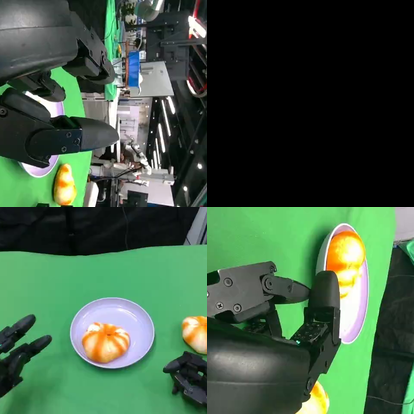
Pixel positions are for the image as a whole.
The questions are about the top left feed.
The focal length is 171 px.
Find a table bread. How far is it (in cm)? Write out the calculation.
Pixel: (64, 183)
Edges: (54, 184), (75, 184)
Span in the image = 75 - 54 = 21 px
Physical span ~ 5.6 cm
Distance from the camera = focal length * physical span / span in the image = 171 * 5.6 / 21 = 45.6 cm
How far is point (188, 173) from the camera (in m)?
4.404
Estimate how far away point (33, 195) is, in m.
0.341
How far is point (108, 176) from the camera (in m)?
2.473
